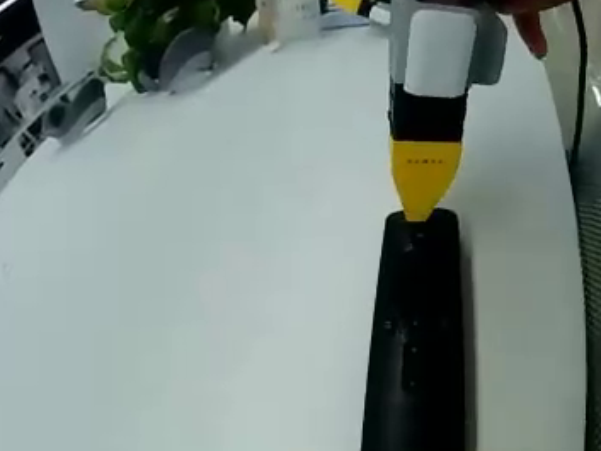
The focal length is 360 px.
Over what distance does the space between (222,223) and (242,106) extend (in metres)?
0.19

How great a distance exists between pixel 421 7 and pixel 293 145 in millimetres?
188

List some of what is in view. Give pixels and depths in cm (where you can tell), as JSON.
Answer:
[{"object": "long black remote control", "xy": [416, 359], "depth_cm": 11.7}, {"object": "leafy plant", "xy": [177, 4]}, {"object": "white table", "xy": [157, 327], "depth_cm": 19.2}]

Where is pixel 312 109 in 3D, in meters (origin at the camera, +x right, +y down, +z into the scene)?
(0.006, -0.104, 0.316)

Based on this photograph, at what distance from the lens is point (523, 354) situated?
0.12 metres

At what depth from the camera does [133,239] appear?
0.26 m

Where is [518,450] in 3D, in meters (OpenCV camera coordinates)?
(0.074, 0.081, 0.092)

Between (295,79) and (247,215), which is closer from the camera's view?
(247,215)

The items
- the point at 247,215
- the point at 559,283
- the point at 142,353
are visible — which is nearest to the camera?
the point at 559,283

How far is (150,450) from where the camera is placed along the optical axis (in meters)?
0.14

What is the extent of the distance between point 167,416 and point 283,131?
9.00 inches

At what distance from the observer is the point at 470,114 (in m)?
0.25

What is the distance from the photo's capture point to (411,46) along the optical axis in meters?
0.10

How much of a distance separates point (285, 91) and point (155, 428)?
32.8 cm

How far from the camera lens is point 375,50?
0.41m

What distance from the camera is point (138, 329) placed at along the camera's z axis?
19.6 centimetres

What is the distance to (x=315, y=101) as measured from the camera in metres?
0.33

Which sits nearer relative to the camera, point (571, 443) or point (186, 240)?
point (571, 443)
